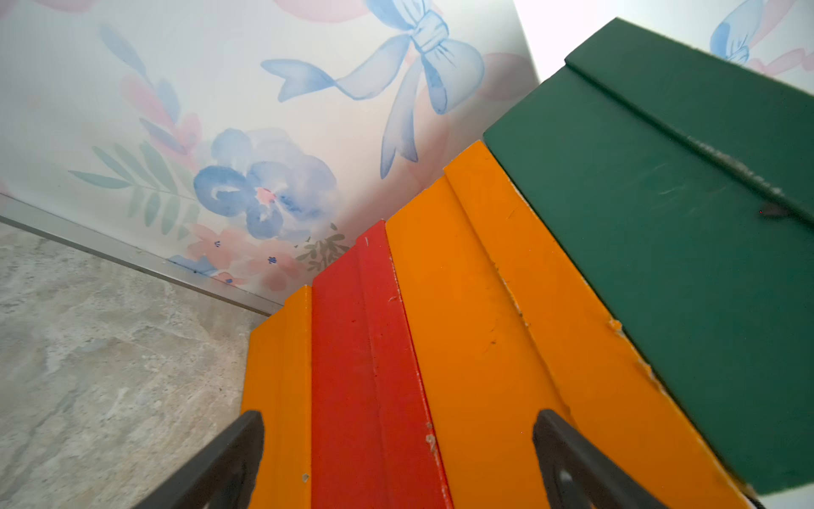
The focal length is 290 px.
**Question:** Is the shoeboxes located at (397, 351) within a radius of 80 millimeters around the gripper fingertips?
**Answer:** no

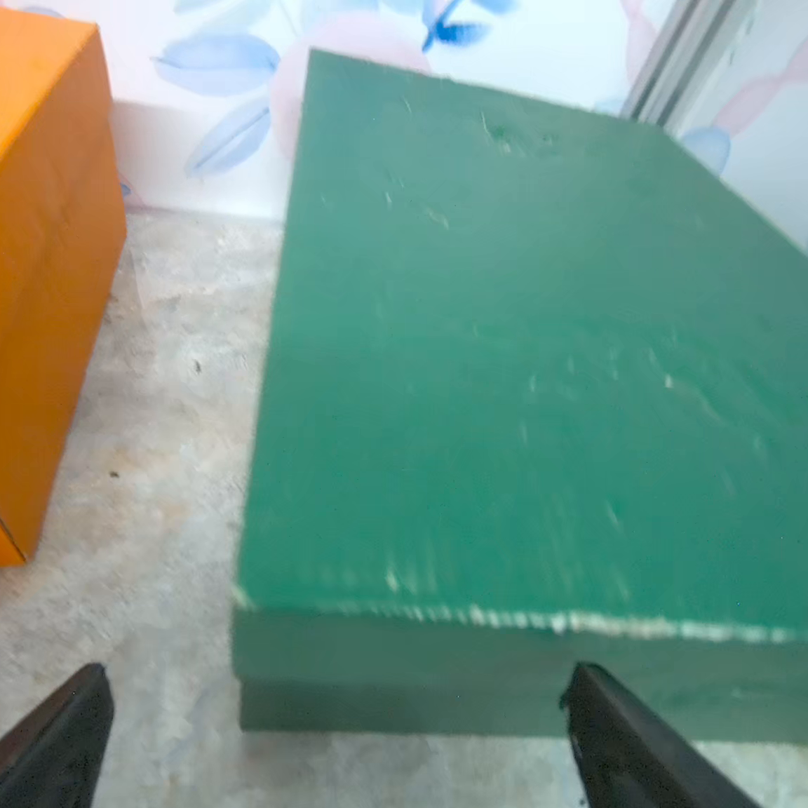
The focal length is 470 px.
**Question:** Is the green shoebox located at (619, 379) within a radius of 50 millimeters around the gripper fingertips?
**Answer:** no

